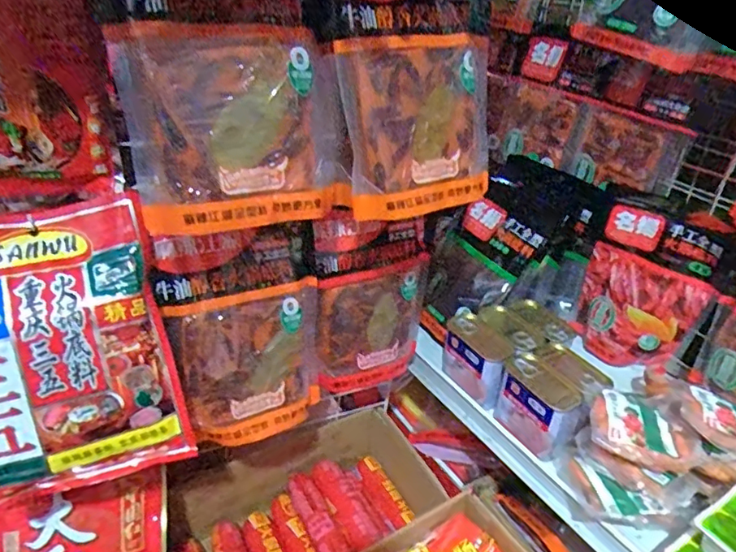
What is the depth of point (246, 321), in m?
0.550
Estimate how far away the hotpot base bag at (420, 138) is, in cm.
51.2
